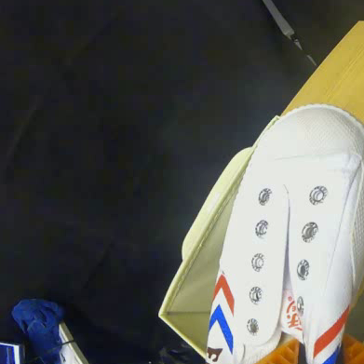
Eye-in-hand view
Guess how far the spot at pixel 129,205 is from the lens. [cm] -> Approximately 92.2 cm
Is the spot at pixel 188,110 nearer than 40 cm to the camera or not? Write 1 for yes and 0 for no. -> 0
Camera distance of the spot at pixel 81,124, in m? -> Approximately 0.748 m
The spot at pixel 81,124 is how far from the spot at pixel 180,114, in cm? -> Approximately 29.0 cm
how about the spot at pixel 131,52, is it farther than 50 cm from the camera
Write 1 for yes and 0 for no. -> 1
